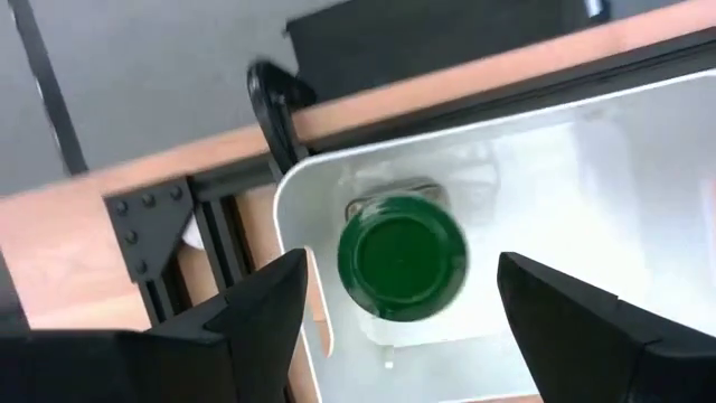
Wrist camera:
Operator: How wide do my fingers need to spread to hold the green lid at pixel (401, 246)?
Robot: Approx. 4.4 centimetres.
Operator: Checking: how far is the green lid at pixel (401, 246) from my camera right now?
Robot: Approx. 12.3 centimetres.
